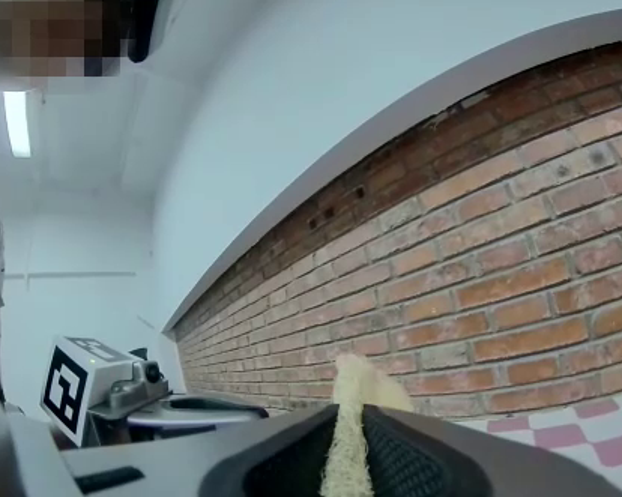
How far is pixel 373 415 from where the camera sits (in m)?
0.081

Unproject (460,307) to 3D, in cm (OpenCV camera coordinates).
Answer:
(31.2, 11.3, 39.5)

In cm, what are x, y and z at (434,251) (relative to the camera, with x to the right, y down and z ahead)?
(27.4, -0.2, 45.8)

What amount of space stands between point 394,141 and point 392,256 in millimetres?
313

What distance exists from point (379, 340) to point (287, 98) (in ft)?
2.660

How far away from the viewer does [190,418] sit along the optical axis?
0.131 metres

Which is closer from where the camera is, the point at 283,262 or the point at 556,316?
the point at 556,316

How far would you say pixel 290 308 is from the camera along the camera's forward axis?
805mm

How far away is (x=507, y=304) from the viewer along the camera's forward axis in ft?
1.074

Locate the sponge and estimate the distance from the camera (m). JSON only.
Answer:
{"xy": [350, 457], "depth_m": 0.076}

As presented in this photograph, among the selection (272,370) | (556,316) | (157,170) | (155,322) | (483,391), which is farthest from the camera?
(157,170)

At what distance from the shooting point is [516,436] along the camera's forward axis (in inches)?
7.91

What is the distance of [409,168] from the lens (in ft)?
1.753

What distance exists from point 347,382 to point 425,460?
0.063 meters

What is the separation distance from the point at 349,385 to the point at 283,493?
0.062m

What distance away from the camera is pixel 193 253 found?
128.2 centimetres

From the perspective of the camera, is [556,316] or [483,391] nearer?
[556,316]

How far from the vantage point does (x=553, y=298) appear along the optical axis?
0.263 m
